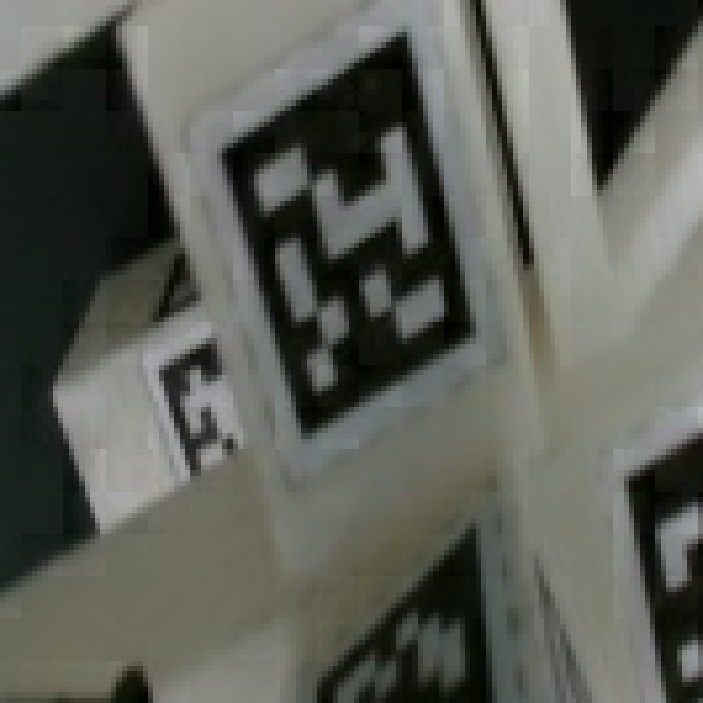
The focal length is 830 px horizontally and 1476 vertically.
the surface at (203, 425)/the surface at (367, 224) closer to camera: the surface at (367, 224)
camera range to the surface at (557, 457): 4 in
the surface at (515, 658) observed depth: 3 in
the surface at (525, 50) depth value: 3 in
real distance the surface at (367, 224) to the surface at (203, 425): 4 in
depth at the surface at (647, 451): 4 in
